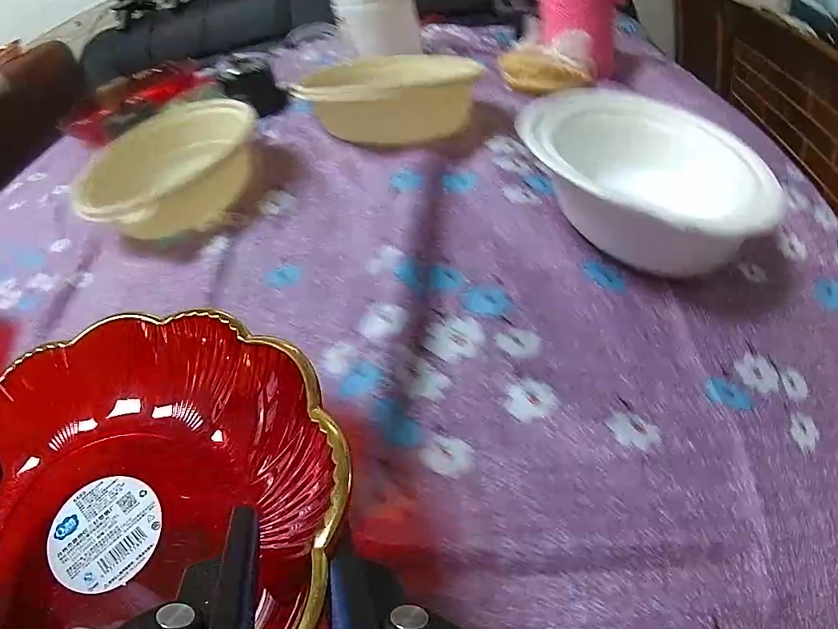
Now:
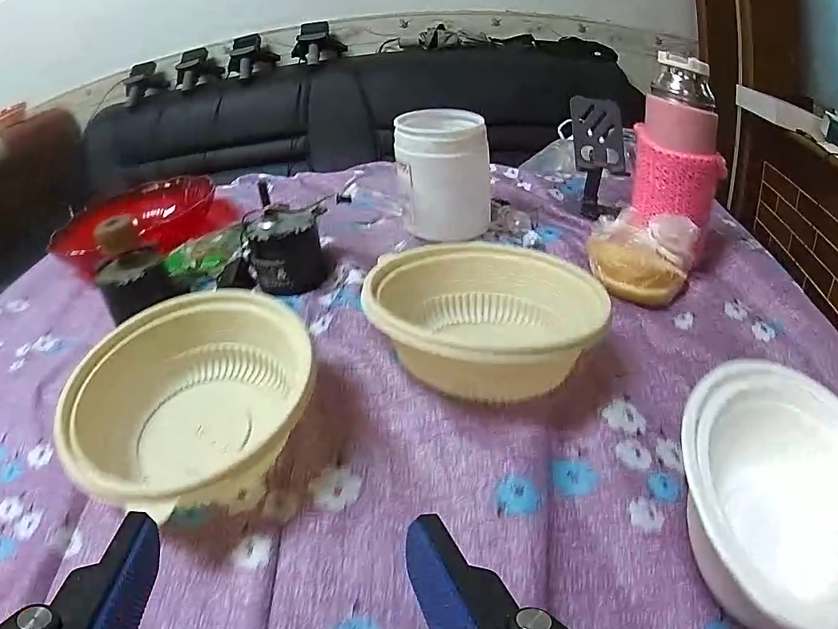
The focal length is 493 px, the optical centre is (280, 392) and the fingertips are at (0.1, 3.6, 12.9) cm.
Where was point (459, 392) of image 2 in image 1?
[369, 140]
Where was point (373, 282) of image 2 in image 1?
[303, 80]
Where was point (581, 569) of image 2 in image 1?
[464, 227]
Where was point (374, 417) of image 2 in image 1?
[308, 165]
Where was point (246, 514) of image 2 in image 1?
[212, 230]
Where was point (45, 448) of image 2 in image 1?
[63, 240]
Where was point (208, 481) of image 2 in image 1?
[178, 188]
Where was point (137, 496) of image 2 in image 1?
[128, 209]
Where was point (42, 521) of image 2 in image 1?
[61, 276]
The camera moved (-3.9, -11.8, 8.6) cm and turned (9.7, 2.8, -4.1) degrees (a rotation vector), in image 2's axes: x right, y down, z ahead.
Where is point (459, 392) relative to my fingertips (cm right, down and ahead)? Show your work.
In image 1: (369, 140)
Lens distortion: too large to triangulate
Depth ≈ 24.6 cm
Right of the camera ≈ 9.3 cm
Down from the camera ≈ 0.0 cm
From the fingertips = (right, down, depth) - fingertips = (9.3, 0.0, 24.6) - (0.1, 3.6, 12.9) = (9.2, -3.6, 11.7) cm
Would closing now pinch that exact spot? no
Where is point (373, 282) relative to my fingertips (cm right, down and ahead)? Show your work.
In image 1: (303, 80)
Lens distortion: too large to triangulate
Depth ≈ 27.9 cm
Right of the camera ≈ 5.4 cm
Down from the camera ≈ -6.4 cm
From the fingertips = (right, down, depth) - fingertips = (5.4, -6.4, 27.9) - (0.1, 3.6, 12.9) = (5.3, -10.0, 15.0) cm
Would closing now pinch that exact spot? no
